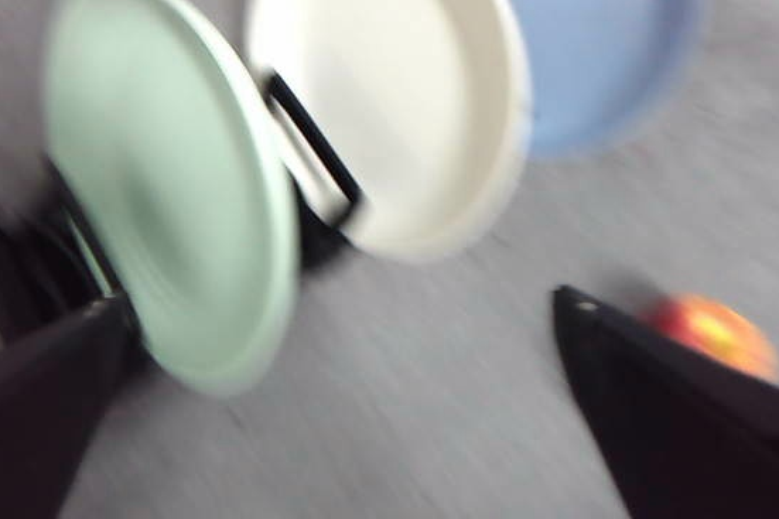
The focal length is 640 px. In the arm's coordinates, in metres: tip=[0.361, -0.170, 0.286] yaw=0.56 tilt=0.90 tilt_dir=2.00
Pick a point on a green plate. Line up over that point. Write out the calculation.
Green plate: pixel (168, 173)
Spot straight below the gripper: (260, 469)
Error right in the image ≈ -0.060 m
Error up in the image ≈ 0.121 m
Image right, in the arm's axes = (cos(yaw), sin(yaw)) = (cos(0.56), sin(0.56)) = (0.847, 0.531)
Image up, in the arm's axes = (-sin(yaw), cos(yaw)) = (-0.531, 0.847)
Move = error right * image right + error up * image up = -0.060 * (0.847, 0.531) + 0.121 * (-0.531, 0.847) = (-0.115, 0.071) m
Goal = tip + move = (0.361, -0.170) + (-0.115, 0.071) = (0.246, -0.099) m
Distance to move = sqrt((-0.115)^2 + 0.071^2) = 0.135 m
Lined up to begin with (within 0.02 m)? 0.135 >= 0.02, so no
